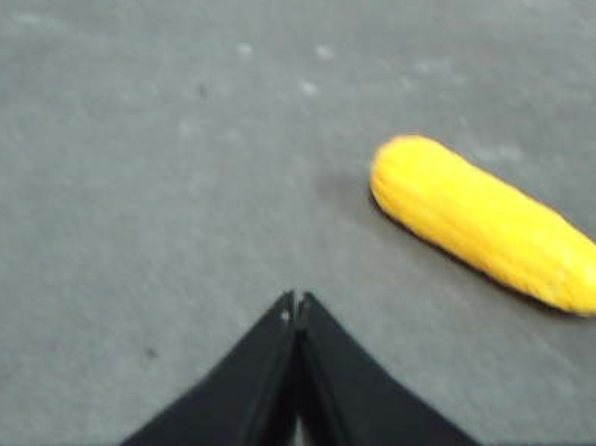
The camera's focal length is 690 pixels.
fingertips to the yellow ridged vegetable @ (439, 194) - 0.213 m
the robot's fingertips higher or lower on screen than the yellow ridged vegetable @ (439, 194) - lower
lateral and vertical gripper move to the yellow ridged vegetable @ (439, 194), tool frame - 0.069 m to the right, 0.053 m down
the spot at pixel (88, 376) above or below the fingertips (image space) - below
